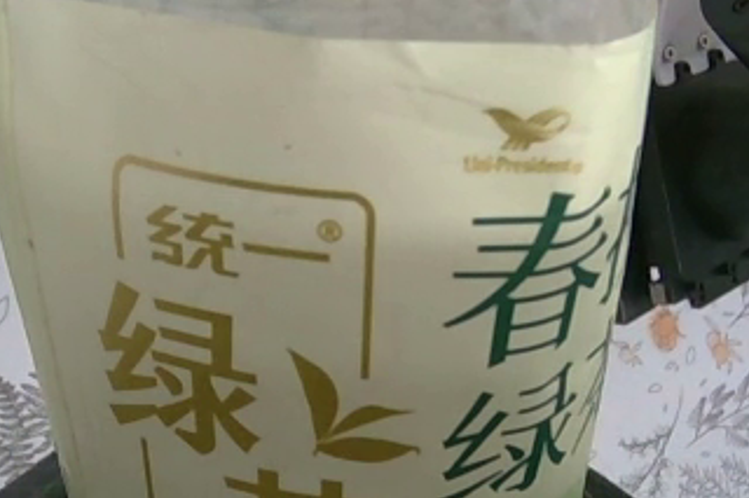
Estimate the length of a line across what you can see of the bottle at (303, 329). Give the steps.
Real span: about 5.1 cm
Edge pixels: (29, 329), (607, 329)
Span in the image = 607 - 29 = 578 px
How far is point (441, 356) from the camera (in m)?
0.069
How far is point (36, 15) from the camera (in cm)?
6.3
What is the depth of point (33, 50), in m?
0.065
